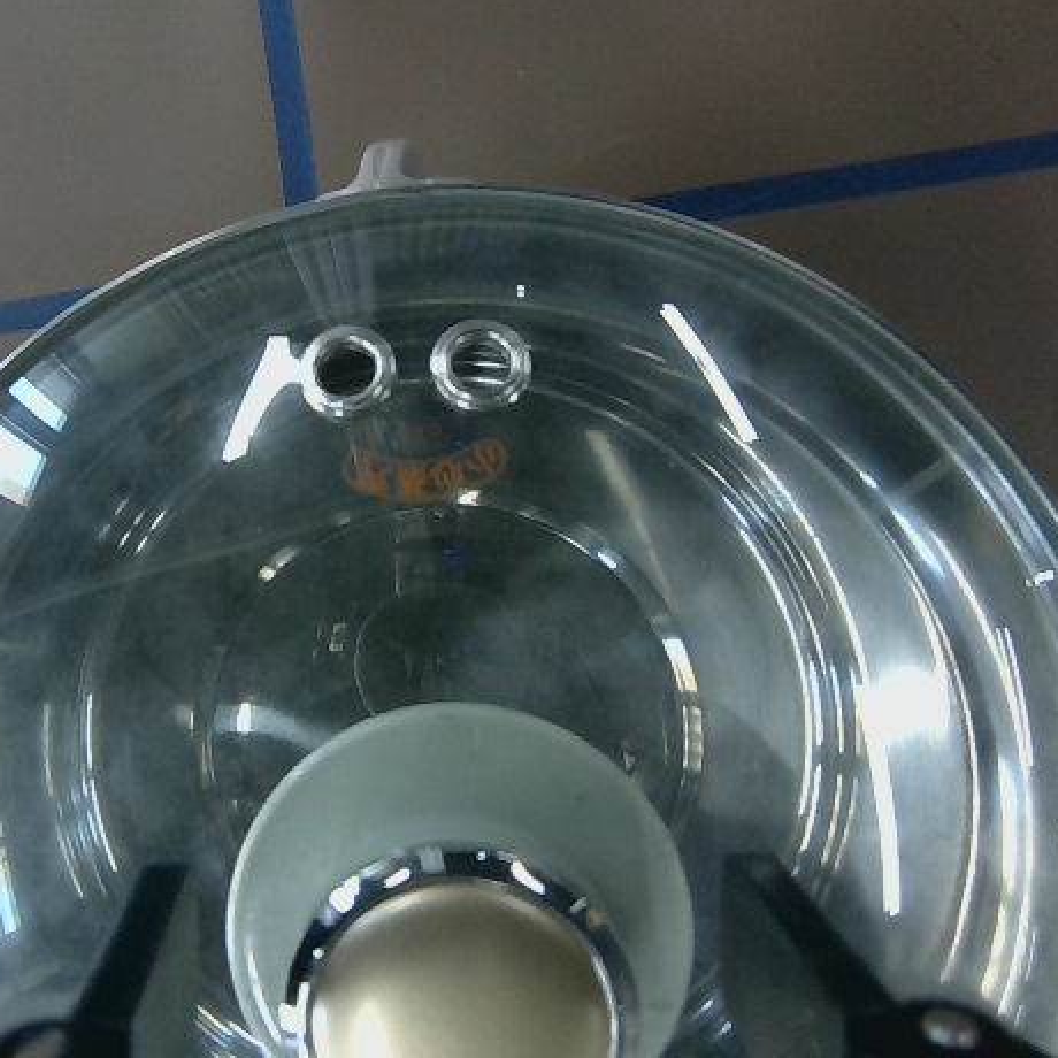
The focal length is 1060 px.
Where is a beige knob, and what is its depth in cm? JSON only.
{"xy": [456, 967], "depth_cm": 13.1}
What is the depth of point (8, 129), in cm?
32.4
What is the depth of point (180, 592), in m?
0.258
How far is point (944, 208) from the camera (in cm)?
30.8
